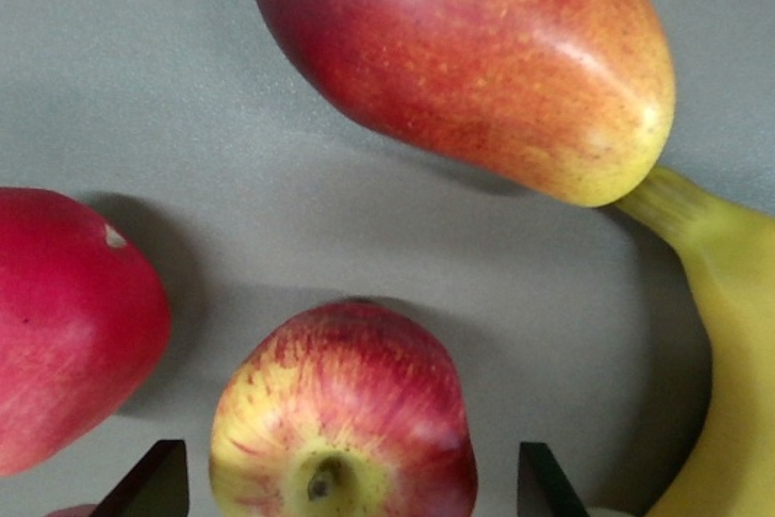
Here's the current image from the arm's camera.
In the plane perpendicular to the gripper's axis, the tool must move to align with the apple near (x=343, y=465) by 0.001 m left and 0.014 m up.
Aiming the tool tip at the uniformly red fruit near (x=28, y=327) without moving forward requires 0.075 m left and 0.049 m up.
